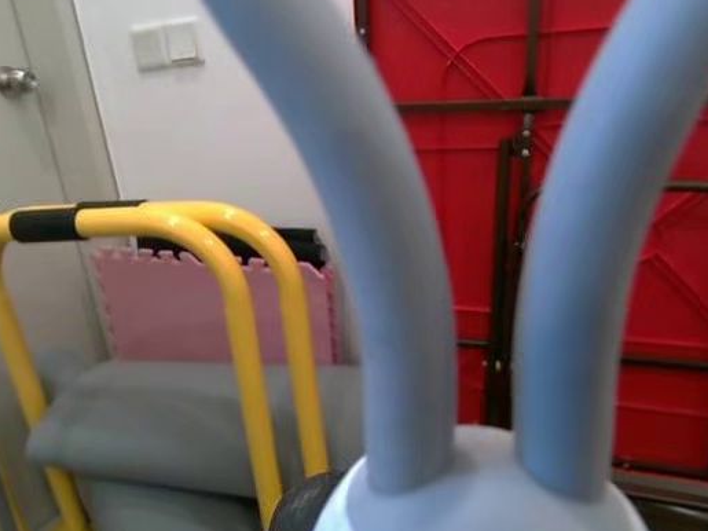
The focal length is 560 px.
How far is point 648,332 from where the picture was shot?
2.952 ft

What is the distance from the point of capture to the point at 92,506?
37.84 inches

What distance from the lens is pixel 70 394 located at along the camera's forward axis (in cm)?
97.5

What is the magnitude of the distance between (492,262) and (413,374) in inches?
34.55

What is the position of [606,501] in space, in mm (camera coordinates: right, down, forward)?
(30, 28, 65)

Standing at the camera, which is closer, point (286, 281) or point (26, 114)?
point (286, 281)

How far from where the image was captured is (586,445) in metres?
0.063

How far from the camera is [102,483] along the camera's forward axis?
954 millimetres

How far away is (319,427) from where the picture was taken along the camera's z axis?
871mm

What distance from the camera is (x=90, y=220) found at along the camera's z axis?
29.56 inches

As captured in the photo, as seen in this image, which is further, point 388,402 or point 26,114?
point 26,114

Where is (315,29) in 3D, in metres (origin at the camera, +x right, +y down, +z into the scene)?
(-0.004, -0.022, 0.053)

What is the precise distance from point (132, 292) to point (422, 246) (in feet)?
4.008

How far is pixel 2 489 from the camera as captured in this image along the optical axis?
2.541ft

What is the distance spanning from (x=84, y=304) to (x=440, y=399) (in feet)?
4.468

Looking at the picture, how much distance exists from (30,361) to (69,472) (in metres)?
0.223

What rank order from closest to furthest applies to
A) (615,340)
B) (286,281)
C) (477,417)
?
(615,340)
(286,281)
(477,417)

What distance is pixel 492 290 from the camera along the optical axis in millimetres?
926

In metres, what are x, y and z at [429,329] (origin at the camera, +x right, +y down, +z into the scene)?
(0.009, 0.007, 0.063)

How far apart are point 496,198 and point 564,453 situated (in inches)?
33.69

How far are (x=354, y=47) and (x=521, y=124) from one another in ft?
2.830

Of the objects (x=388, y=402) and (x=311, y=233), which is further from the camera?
(x=311, y=233)

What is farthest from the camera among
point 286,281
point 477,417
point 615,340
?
point 477,417
